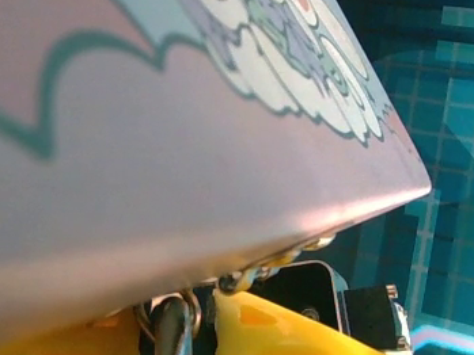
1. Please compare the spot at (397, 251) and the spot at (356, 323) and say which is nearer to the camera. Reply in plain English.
the spot at (356, 323)
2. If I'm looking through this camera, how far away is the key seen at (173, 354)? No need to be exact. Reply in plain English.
Around 7 centimeters.
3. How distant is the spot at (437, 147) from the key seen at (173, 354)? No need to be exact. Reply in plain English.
It's about 61 centimeters.
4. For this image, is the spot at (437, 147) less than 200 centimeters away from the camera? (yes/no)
Yes
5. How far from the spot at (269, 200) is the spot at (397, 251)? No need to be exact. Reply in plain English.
About 57 centimeters, straight-line.
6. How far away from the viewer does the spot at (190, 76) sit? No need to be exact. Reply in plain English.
I'd say 8 centimeters.
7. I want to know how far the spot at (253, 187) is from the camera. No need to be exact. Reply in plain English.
The depth is 8 centimeters.
